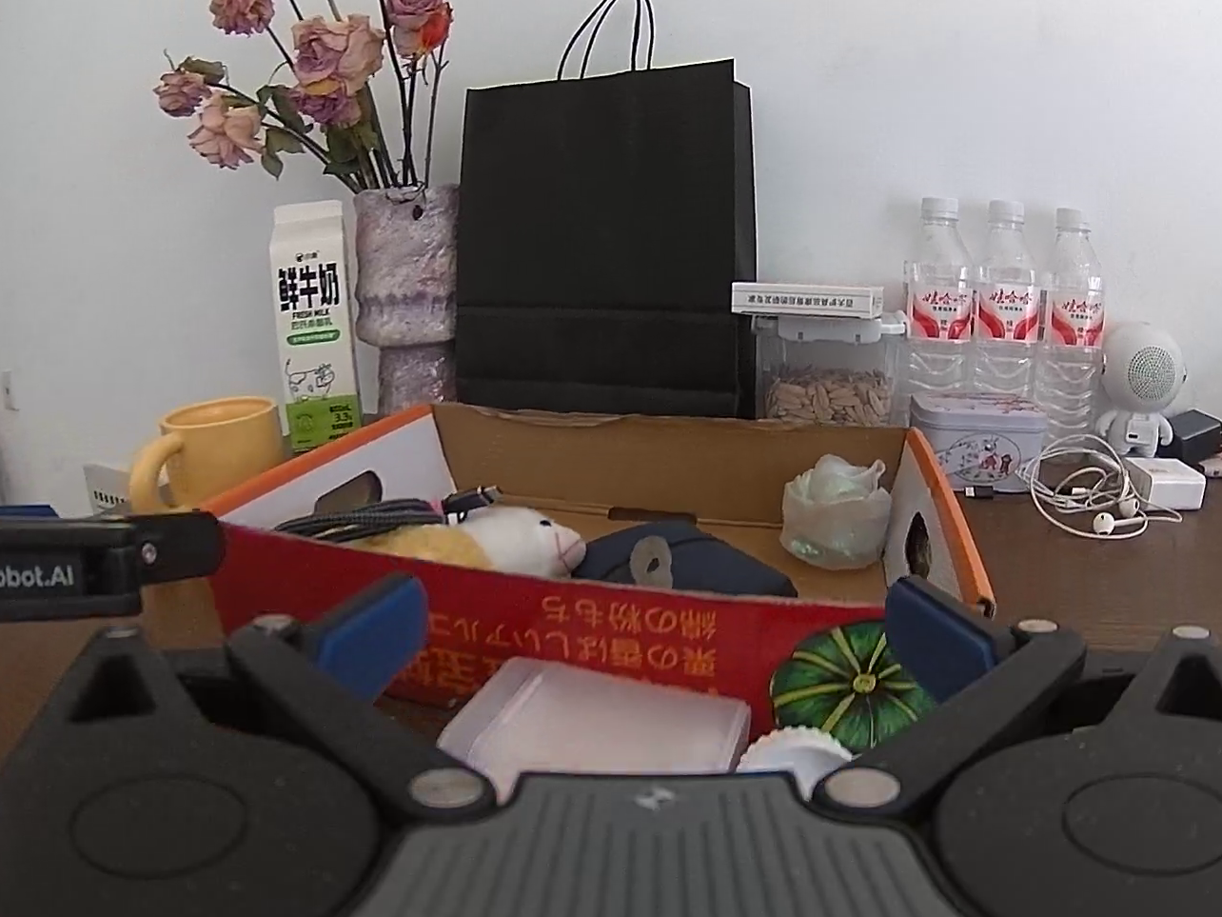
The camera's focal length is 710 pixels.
Estimate the width of the pale crumpled bag seen at (834, 508): is it above 120mm?

nope

Suppose the pale crumpled bag seen at (834, 508) doesn't move. Would the white ridged lid have to travel farther from the camera or closer to the camera to reach it?

farther

In the picture, does the path from the white ridged lid to the dark blue pouch go down or up?

up

The dark blue pouch stays put while the white ridged lid is moved to it. Is that move closer to the camera or farther from the camera?

farther

For horizontal centring in the photo, must the pale crumpled bag seen at (834, 508) travel left or right?

left

Up or down in the image: which way must the pale crumpled bag seen at (834, 508) move to reach the white ridged lid?

down

